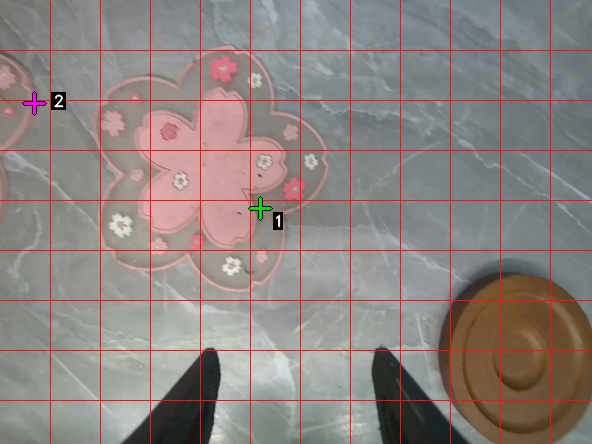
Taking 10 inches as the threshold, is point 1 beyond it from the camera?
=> No.
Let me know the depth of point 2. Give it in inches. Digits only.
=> 6.4
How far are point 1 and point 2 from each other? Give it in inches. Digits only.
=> 6.2
